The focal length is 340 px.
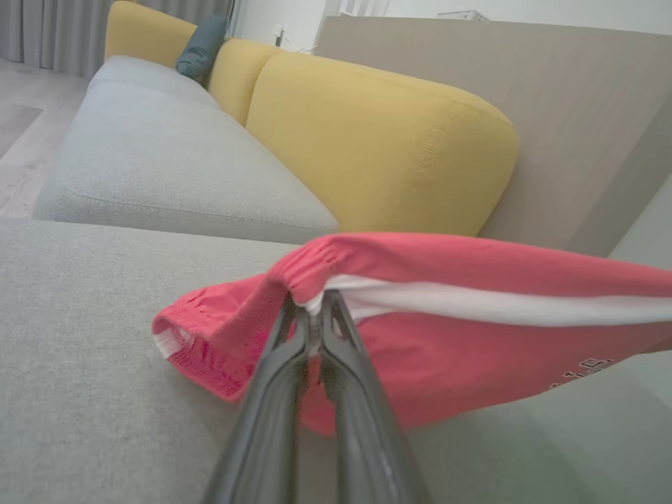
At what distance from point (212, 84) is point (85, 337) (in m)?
2.268

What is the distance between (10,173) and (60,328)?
4.227ft

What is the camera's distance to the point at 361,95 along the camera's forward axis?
2.837ft

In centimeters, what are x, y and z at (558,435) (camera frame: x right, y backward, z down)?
(21.5, -32.8, 17.7)

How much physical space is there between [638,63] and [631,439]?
68.7cm

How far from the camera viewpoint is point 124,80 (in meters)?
1.310

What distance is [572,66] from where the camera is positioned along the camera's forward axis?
0.771 m

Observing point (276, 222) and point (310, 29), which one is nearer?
point (276, 222)

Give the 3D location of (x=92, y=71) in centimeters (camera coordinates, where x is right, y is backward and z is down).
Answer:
(-214.0, -285.3, -160.0)

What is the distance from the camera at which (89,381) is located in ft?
0.638

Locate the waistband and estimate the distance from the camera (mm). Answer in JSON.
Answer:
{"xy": [312, 304], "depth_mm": 94}

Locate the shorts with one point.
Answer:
(445, 350)

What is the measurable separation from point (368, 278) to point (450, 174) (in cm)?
66.9

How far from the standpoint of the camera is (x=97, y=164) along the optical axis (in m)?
0.550

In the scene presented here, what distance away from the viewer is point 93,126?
2.374 ft

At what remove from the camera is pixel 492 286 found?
0.118 metres

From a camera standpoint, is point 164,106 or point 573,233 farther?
point 164,106

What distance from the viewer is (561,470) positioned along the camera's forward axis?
29.3 cm
